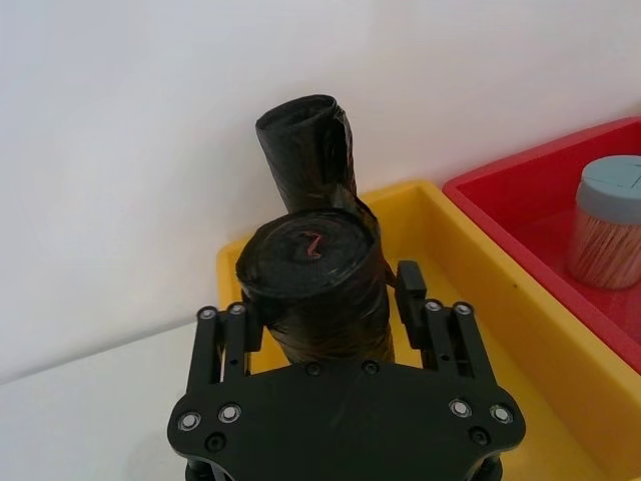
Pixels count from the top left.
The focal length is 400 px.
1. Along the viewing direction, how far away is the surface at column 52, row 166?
Maybe 0.240 m.
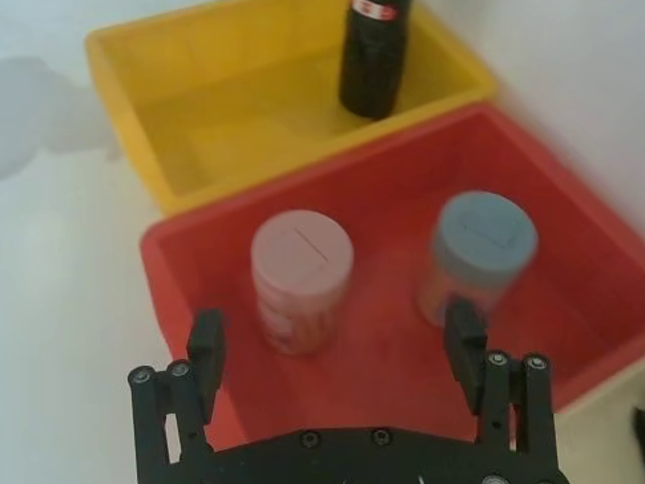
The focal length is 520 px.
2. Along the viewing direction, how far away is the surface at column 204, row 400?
Maybe 0.147 m.
